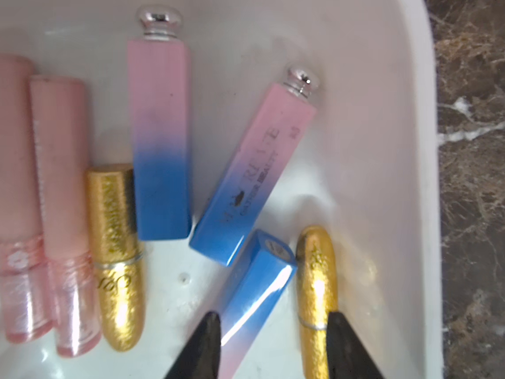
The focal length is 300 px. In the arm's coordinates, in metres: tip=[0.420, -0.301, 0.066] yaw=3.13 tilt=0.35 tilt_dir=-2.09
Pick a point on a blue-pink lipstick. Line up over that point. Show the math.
Blue-pink lipstick: pixel (259, 294)
Spot straight below the gripper: (262, 278)
Gap right in the picture ≈ -0.001 m
Gap up in the picture ≈ -0.007 m
Picture right, in the arm's axes = (cos(yaw), sin(yaw)) = (cos(3.13), sin(3.13)) = (-1.000, 0.012)
Picture up, in the arm's axes = (-sin(yaw), cos(yaw)) = (-0.012, -1.000)
Move = gap right * picture right + gap up * picture up = -0.001 * (-1.000, 0.012) + (-0.007) * (-0.012, -1.000) = (0.001, 0.007) m
Target = tip + move = (0.420, -0.301) + (0.001, 0.007) = (0.421, -0.294) m
Length of the move = sqrt(0.001^2 + 0.007^2) = 0.007 m
Already lined up (within 0.02 m)? 0.007 < 0.02, so yes
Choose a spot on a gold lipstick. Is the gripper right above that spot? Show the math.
Gold lipstick: pixel (318, 308)
Spot straight below the gripper: (262, 278)
Gap right in the picture ≈ 0.025 m
Gap up in the picture ≈ -0.017 m
Picture right, in the arm's axes = (cos(yaw), sin(yaw)) = (cos(3.13), sin(3.13)) = (-1.000, 0.012)
Picture up, in the arm's axes = (-sin(yaw), cos(yaw)) = (-0.012, -1.000)
Move = gap right * picture right + gap up * picture up = 0.025 * (-1.000, 0.012) + (-0.017) * (-0.012, -1.000) = (-0.025, 0.017) m
Target = tip + move = (0.420, -0.301) + (-0.025, 0.017) = (0.395, -0.284) m
Length of the move = sqrt((-0.025)^2 + 0.017^2) = 0.030 m
Lined up (within 0.02 m)? 0.030 >= 0.02, so no
